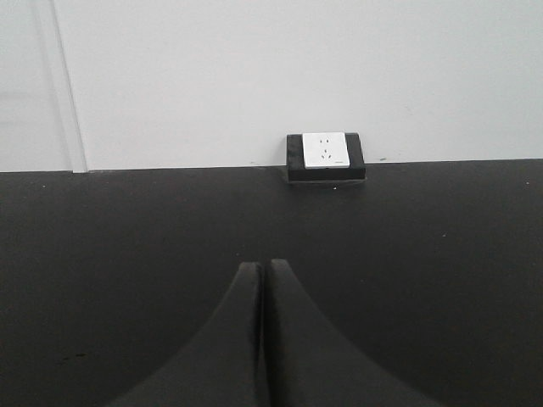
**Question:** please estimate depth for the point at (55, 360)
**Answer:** ~40.3cm

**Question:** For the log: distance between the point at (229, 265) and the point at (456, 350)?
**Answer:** ~27.4cm

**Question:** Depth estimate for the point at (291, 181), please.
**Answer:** ~79.9cm

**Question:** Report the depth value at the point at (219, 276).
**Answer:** ~52.3cm

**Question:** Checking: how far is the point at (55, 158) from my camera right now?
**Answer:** ~88.1cm

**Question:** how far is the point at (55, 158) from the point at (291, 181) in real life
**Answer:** ~49.7cm

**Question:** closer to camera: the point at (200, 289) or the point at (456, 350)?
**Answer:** the point at (456, 350)

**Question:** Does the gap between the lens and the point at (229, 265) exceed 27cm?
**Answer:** yes

